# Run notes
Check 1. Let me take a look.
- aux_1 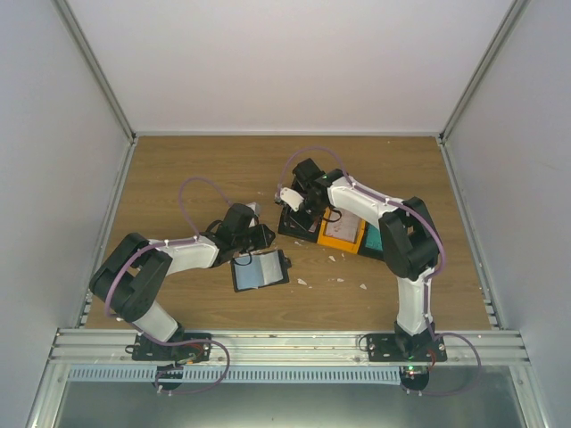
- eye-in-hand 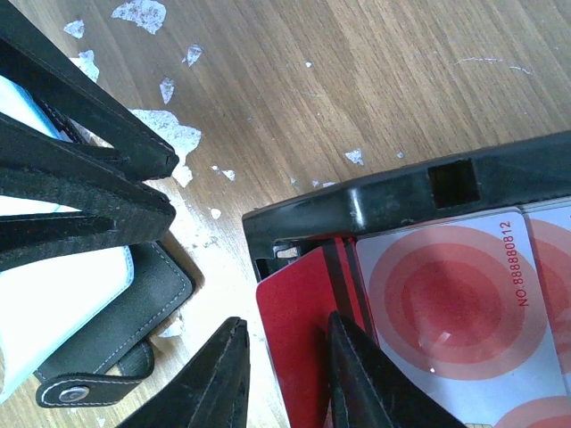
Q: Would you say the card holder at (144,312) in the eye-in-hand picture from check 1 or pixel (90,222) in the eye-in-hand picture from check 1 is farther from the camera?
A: card holder at (144,312) in the eye-in-hand picture from check 1
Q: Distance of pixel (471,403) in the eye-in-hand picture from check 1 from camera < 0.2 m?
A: Yep.
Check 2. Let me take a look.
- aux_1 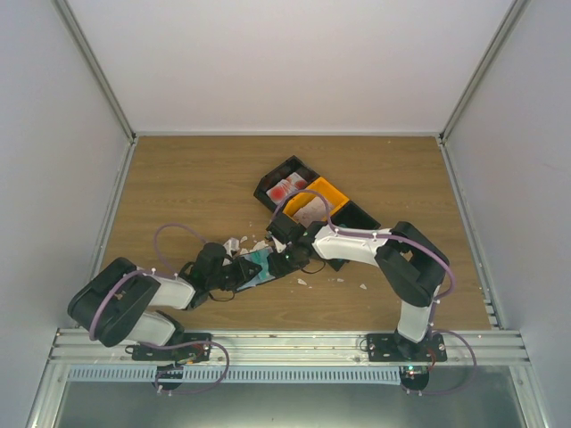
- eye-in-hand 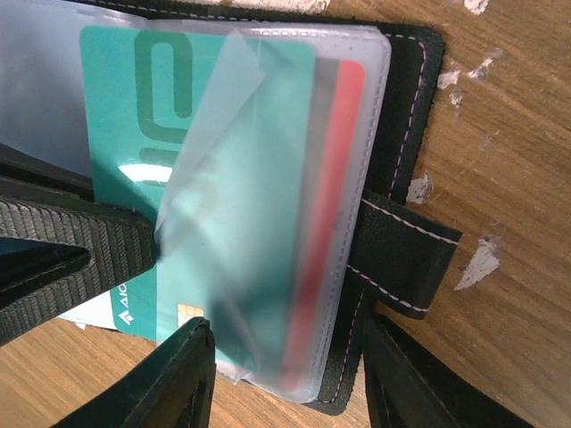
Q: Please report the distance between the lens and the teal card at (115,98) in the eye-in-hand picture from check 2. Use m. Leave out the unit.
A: 0.08
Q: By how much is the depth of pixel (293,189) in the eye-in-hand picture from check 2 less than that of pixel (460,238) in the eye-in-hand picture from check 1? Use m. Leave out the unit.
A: 0.03
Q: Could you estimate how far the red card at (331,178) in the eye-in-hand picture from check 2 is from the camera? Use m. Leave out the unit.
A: 0.08
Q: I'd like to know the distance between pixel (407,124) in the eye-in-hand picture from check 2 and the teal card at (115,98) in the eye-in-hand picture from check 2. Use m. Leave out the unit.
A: 0.07
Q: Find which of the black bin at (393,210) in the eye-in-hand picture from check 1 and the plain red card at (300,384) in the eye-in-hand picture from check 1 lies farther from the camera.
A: plain red card
